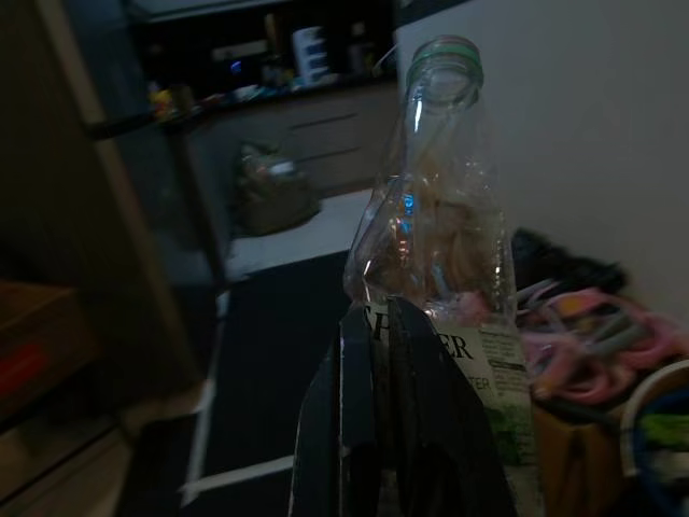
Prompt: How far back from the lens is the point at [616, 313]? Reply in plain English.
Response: The point at [616, 313] lies at roughly 813 mm from the camera.

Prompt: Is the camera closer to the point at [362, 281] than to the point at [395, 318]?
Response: No

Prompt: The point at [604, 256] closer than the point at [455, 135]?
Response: No

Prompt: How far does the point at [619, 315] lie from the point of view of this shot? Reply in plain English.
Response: Relative to the camera, the point at [619, 315] sits at a depth of 804 mm.

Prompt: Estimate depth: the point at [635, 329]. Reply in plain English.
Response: Seen from the camera, the point at [635, 329] lies at a depth of 767 mm.

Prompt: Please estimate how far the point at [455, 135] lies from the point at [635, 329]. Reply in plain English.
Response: The estimated distance from the point at [635, 329] to the point at [455, 135] is 816 mm.

